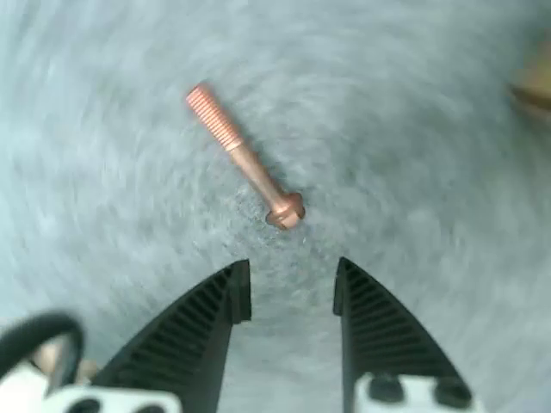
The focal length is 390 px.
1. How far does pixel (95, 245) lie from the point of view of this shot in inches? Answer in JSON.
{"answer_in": 8.0}
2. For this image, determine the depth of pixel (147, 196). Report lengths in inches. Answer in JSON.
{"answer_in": 7.5}
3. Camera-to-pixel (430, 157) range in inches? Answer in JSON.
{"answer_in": 7.1}
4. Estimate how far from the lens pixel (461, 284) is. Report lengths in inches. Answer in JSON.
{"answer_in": 8.4}
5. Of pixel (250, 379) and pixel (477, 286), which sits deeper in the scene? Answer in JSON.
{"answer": "pixel (250, 379)"}
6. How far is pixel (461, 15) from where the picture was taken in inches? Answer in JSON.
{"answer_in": 6.0}
